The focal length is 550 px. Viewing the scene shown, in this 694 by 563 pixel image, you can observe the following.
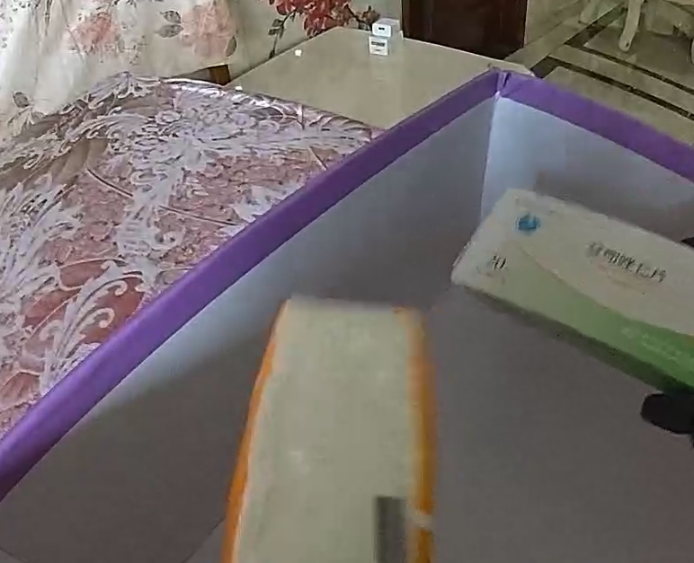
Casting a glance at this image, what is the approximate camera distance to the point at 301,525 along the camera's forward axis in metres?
0.058

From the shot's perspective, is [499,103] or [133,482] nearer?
[133,482]

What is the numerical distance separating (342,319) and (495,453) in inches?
5.98

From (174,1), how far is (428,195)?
0.777 metres

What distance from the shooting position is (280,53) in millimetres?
1104

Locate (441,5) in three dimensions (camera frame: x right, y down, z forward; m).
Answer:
(0.297, -0.896, 1.599)

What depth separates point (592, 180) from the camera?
210 millimetres

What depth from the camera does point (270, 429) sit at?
0.224 feet

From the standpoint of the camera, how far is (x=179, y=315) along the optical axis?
0.132m

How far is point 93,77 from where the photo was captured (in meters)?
0.727

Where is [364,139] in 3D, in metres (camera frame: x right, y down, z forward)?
(0.013, -0.102, 0.386)

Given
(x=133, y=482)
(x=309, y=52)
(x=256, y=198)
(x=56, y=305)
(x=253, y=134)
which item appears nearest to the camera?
(x=133, y=482)

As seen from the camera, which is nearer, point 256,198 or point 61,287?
point 61,287

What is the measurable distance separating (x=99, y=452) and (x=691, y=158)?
0.214m

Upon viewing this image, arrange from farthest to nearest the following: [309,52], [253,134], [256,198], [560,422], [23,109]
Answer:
[309,52], [23,109], [253,134], [256,198], [560,422]

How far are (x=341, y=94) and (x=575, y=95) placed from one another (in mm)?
784

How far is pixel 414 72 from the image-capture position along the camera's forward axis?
981 millimetres

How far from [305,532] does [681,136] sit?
222.8 centimetres

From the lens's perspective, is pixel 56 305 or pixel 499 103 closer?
pixel 499 103

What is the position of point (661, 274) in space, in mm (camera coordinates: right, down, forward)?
(99, -7, 156)

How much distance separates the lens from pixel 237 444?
0.178 m

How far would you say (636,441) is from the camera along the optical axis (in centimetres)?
20.9
